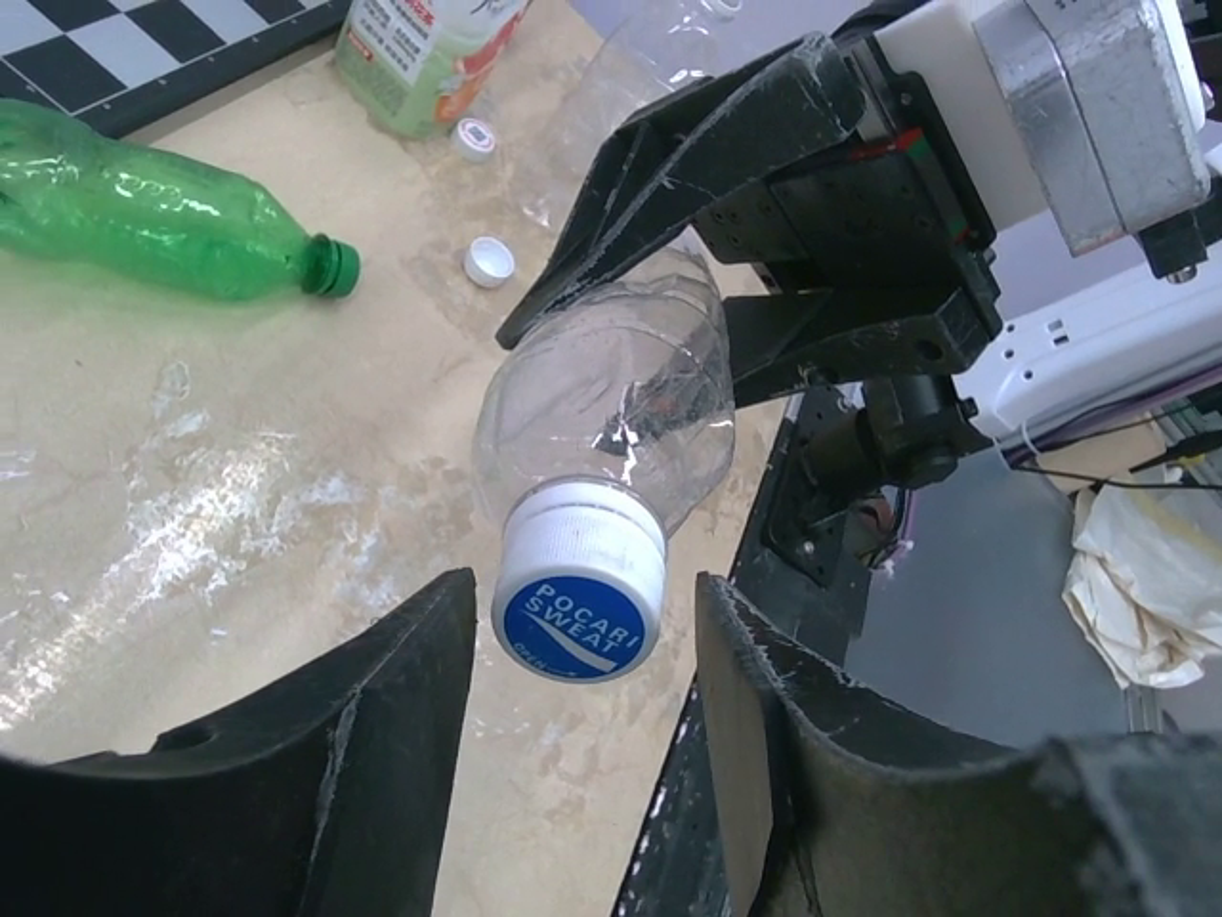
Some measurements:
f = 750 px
If the white cap located at x=579, y=597 were exchanged with the green cap located at x=333, y=262, would the white cap located at x=579, y=597 have to travel rightward in the camera's view? No.
Suppose each object is pasted where the other one was. Is the white cap located at x=579, y=597 now to the right or left of the green bottle located at x=163, y=218? Left.
